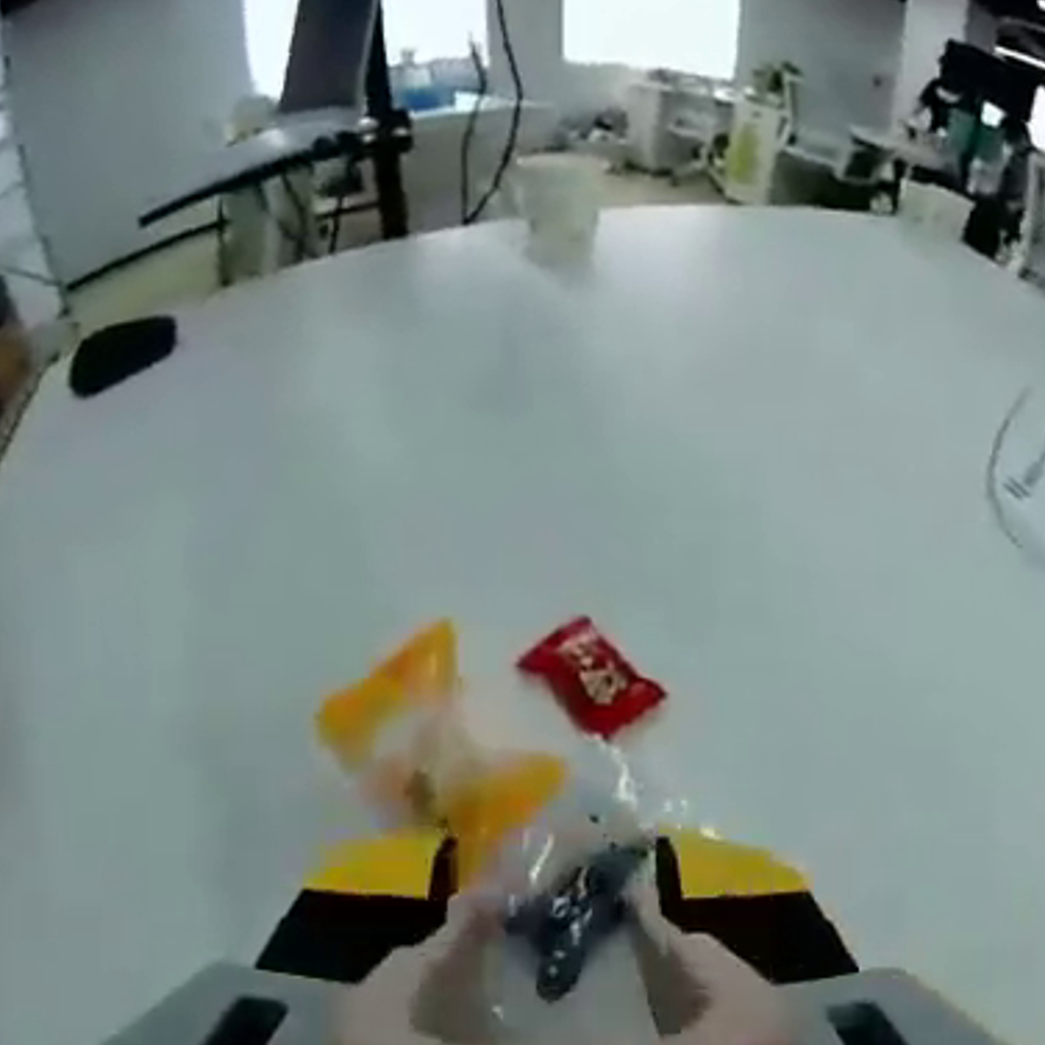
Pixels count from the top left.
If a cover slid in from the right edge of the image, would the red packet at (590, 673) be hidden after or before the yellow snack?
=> Before.
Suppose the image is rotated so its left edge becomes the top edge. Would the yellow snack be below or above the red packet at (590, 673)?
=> Above.
